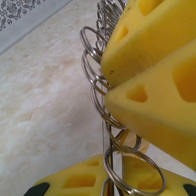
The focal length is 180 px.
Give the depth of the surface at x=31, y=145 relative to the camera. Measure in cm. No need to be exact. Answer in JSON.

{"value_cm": 34}

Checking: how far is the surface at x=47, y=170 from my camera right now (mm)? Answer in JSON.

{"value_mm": 305}

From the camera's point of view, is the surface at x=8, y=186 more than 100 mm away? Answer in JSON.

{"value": true}

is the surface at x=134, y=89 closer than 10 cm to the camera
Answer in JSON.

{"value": true}

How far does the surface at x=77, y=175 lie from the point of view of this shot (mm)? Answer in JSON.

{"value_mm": 72}

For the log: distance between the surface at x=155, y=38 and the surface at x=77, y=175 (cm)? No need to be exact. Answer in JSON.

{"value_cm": 6}

